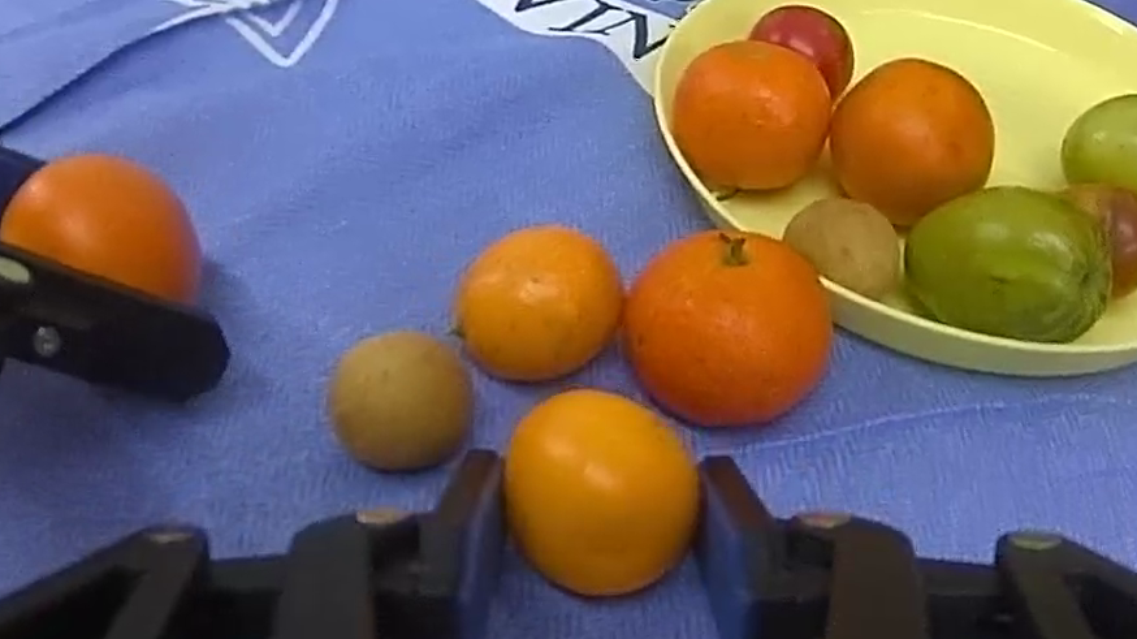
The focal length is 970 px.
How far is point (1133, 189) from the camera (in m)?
0.21
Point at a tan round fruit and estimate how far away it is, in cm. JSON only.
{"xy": [400, 400], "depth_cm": 16.6}
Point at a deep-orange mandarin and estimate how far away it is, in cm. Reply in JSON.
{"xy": [729, 326], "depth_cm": 17.5}
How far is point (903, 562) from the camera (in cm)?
8.8
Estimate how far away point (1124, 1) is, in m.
0.34
